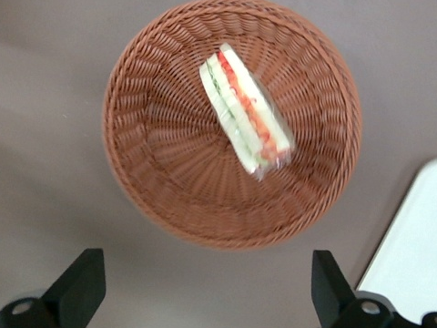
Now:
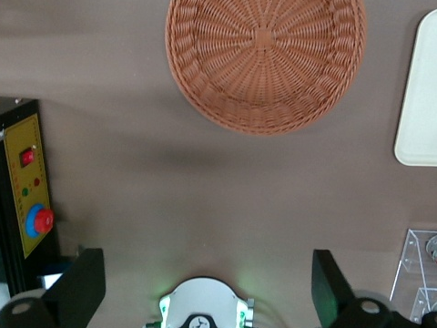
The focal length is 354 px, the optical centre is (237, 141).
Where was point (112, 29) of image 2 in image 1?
[53, 54]
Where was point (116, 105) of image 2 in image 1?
[32, 143]
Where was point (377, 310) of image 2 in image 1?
on the gripper
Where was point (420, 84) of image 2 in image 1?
[402, 236]
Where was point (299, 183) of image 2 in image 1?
[227, 304]
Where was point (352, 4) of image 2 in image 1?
[348, 125]
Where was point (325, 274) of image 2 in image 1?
on the gripper
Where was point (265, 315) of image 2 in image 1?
out of view
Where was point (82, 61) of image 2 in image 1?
[5, 79]
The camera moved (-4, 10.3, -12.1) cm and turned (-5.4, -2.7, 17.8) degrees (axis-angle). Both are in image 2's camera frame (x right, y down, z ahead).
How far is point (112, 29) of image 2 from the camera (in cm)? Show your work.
Same point in image 1: (53, 54)
Lens distortion: small
Without the rotation = (53, 54) rotated by (5.4, 2.7, -17.8) degrees = (47, 79)
Disparity in x = 47 - 112 = -65 px
Pixels from centre = 47 - 237 = -190 px
Depth = (focal length * move right - pixels from centre * move ahead) / disparity = (354 * (-4) - (-190) * (-12.1)) / (-65) = (-1416 - 2299) / (-65) = -3715 / (-65) = 57.2 cm
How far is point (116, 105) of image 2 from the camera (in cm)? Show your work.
Same point in image 1: (32, 143)
Lens distortion: small
Without the rotation = (32, 143) rotated by (5.4, 2.7, -17.8) degrees = (59, 169)
Disparity in y = 169 - 105 = 64 px
Pixels from centre = 169 - 141 = 28 px
Depth = (focal length * move down - pixels from centre * move ahead) / disparity = (354 * 10.3 - 28 * (-12.1)) / 64 = (3646.2 - (-338.8)) / 64 = 3985 / 64 = 62.3 cm
